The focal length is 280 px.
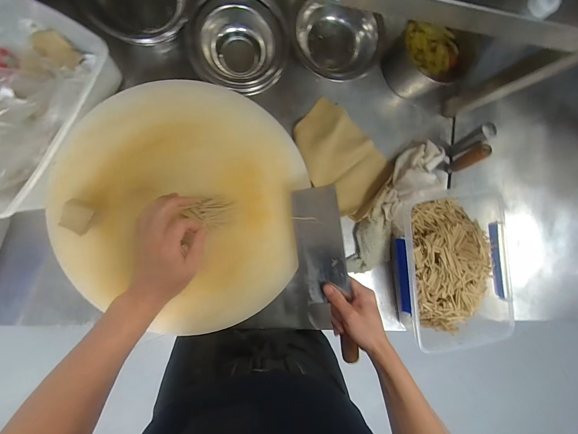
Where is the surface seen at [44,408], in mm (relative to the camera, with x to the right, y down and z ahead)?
(-249, 195, 282)

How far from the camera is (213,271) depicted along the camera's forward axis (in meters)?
0.50

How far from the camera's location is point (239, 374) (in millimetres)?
371

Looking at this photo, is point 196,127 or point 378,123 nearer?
point 196,127

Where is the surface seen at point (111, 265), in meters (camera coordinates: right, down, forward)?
(-0.301, 0.082, 0.470)

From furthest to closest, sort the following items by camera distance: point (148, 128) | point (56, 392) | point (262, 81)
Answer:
point (262, 81)
point (148, 128)
point (56, 392)

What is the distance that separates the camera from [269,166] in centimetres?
49.6

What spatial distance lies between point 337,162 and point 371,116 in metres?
0.15

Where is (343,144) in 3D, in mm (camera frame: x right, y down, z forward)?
(111, -149, 569)

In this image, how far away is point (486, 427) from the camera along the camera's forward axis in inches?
65.34

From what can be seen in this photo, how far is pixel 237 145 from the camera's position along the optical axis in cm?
49.2

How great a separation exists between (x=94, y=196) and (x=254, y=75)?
0.34 metres

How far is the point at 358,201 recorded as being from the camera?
601mm

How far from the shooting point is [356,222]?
59.8 centimetres

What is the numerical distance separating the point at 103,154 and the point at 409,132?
1.960ft

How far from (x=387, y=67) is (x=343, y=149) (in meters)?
0.20

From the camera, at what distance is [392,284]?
0.63m

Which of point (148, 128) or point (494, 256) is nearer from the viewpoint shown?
point (148, 128)

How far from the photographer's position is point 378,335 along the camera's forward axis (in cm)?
44.8

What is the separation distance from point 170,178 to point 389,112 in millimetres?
485

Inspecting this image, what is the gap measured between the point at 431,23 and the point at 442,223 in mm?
414

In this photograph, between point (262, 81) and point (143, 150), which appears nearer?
point (143, 150)

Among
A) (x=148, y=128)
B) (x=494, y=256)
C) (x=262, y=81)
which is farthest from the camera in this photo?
(x=494, y=256)
